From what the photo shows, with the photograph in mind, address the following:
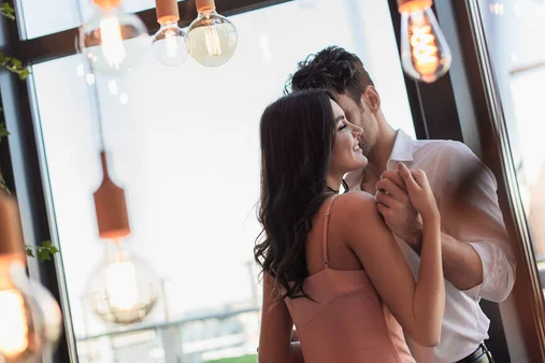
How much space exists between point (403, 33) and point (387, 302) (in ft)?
2.17

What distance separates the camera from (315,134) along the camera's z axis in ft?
3.80

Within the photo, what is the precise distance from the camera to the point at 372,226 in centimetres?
106

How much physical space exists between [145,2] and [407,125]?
0.91 metres

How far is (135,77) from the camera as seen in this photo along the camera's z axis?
223 cm

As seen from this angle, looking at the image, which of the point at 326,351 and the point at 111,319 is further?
the point at 326,351

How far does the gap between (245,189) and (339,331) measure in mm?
1088

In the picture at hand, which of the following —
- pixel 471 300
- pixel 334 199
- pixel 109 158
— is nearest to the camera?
pixel 109 158

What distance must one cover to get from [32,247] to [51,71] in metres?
0.58

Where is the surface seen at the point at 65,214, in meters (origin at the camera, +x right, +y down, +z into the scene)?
(-0.68, 0.11, 2.29)

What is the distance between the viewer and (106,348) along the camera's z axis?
2.24 m

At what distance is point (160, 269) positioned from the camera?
2213 mm

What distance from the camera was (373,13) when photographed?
2.02 meters

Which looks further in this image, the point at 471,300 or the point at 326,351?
the point at 471,300

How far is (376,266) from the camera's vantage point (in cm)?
105

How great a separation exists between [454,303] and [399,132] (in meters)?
0.39

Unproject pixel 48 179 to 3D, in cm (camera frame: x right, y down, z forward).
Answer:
(-74, -1, 230)

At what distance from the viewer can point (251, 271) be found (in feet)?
7.05

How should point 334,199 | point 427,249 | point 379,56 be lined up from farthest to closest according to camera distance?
point 379,56 > point 334,199 > point 427,249

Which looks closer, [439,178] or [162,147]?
[439,178]

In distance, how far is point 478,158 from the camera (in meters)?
0.40

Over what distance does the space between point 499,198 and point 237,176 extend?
173cm

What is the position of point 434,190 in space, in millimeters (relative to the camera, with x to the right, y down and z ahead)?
(275, 15, 1191)
